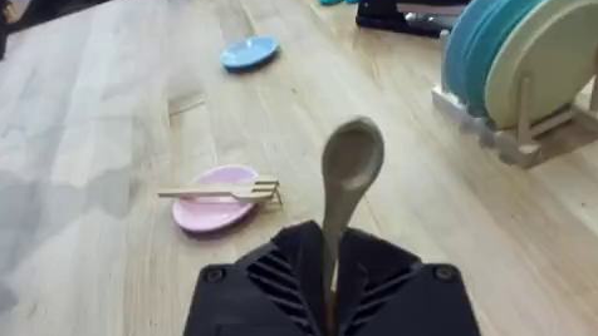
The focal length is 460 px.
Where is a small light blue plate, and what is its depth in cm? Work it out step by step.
Location: (250, 54)
Opposite edges: (223, 64), (276, 41)
Apparent span = √((276 − 223)² + (64 − 41)²) = 58 px
Physical span ≈ 7.5 cm
Depth = focal length × physical span / apparent span = 460 × 7.5 / 58 = 59.5 cm
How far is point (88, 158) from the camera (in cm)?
51.1
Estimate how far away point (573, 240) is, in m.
0.293
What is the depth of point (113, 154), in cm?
50.4
